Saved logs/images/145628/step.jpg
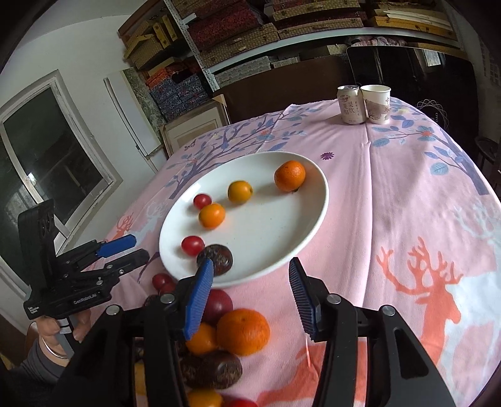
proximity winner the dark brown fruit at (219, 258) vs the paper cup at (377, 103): The dark brown fruit.
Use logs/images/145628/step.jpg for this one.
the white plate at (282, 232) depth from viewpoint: 9 inches.
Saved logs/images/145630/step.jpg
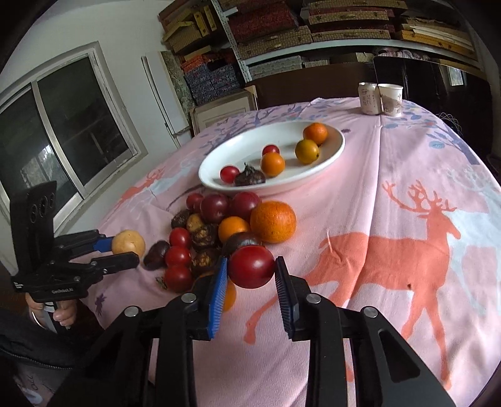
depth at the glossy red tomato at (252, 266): 5 inches.
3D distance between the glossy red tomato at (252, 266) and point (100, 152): 70 inches.
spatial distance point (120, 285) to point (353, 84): 55 inches.
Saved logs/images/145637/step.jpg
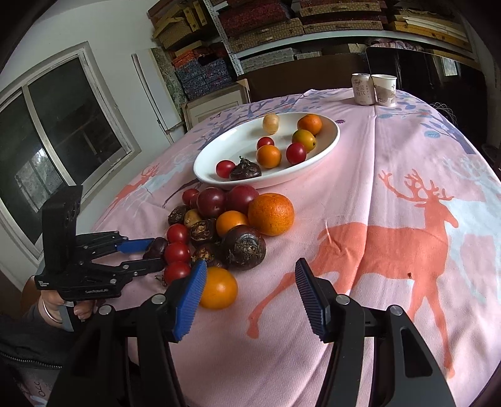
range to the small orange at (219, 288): 5 inches.
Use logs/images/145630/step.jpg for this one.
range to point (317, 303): 3 inches.
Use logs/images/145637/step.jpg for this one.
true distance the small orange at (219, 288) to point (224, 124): 23 inches.
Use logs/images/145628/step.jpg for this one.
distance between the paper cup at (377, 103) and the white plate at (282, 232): 14 inches.
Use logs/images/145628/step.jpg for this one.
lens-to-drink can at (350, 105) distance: 14 inches.
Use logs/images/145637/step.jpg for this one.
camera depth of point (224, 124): 24 inches.
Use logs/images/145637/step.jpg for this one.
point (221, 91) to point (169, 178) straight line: 48 inches.
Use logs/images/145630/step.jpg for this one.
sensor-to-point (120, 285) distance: 8 inches.
